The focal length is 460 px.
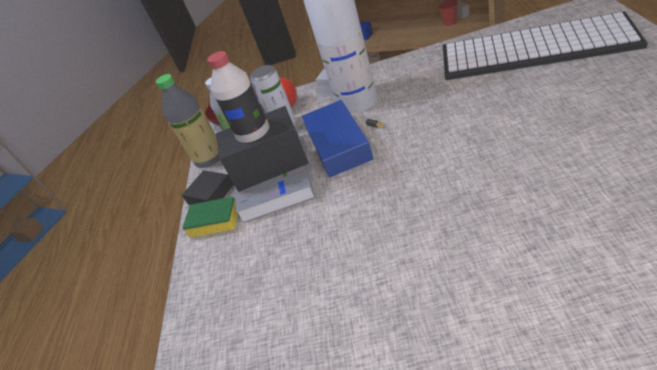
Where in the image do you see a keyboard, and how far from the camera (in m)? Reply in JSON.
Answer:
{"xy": [542, 45], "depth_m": 0.914}

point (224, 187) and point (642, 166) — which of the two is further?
point (224, 187)

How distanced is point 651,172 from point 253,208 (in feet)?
1.971

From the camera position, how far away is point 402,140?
33.49 inches

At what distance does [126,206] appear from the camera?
240.7 centimetres

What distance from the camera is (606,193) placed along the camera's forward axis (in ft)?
2.121

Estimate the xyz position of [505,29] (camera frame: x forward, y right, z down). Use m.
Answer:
(1.028, 0.392, -0.343)

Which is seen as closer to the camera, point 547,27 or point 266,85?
point 266,85

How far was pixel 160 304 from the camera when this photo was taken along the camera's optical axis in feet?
6.096

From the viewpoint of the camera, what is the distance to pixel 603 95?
31.13 inches

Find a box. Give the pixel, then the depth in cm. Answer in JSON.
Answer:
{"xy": [337, 138], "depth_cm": 83.8}

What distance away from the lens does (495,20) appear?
1660 mm

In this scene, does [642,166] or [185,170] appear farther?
[185,170]

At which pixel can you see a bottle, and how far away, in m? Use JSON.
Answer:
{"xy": [188, 122], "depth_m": 0.890}

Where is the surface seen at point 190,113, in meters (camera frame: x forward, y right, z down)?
(0.883, -0.263, -0.136)

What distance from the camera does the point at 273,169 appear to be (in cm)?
81.6

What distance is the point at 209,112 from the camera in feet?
3.488

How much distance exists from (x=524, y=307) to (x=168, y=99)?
0.689m

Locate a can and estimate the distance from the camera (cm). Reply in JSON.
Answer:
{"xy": [270, 89], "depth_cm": 90.5}

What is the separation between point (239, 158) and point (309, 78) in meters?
2.160

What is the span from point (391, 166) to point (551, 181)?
0.828ft
